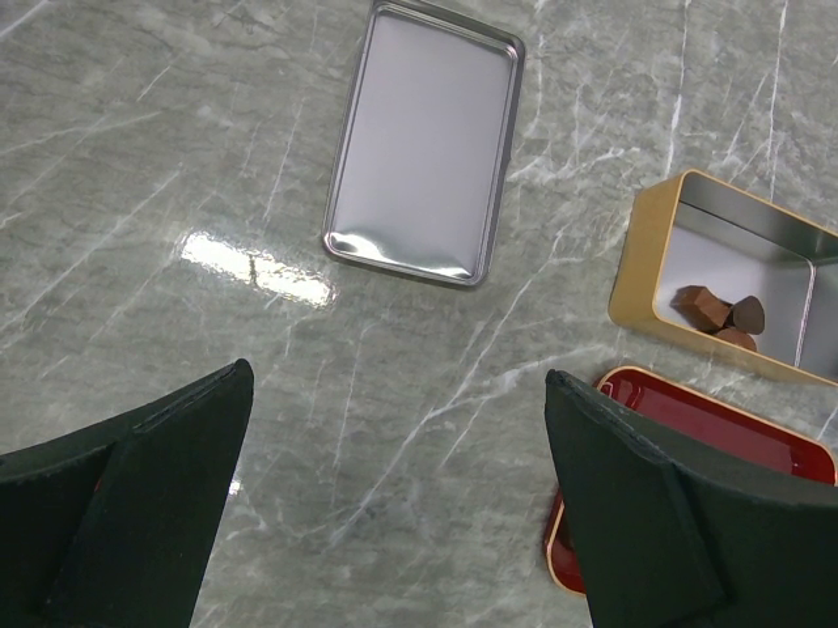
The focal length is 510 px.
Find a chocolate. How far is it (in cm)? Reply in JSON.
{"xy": [699, 306], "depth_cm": 39.8}
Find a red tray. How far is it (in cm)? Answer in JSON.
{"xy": [737, 432], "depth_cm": 41.9}
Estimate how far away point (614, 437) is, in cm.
9.6
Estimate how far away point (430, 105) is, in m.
0.369
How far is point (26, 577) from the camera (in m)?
0.066
